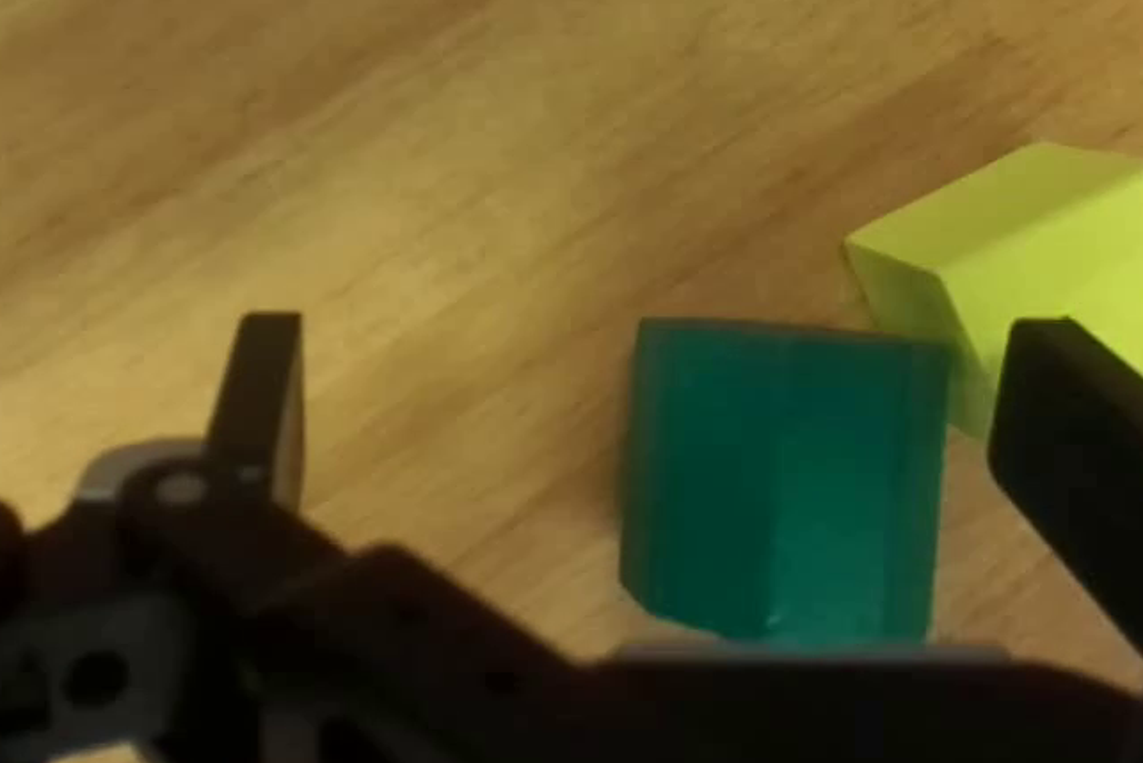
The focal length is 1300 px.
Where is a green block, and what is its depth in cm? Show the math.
Pixel: (783, 466)
Edge pixels: (624, 472), (937, 499)
Span in pixels = sqrt((937 - 624)^2 + (499 - 472)^2) = 314 px
Physical span: about 4.0 cm
Depth = focal length * physical span / span in pixels = 1300 * 4.0 / 314 = 16.6 cm
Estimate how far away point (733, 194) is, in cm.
19.4
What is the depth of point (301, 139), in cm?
19.0
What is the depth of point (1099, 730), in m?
0.088
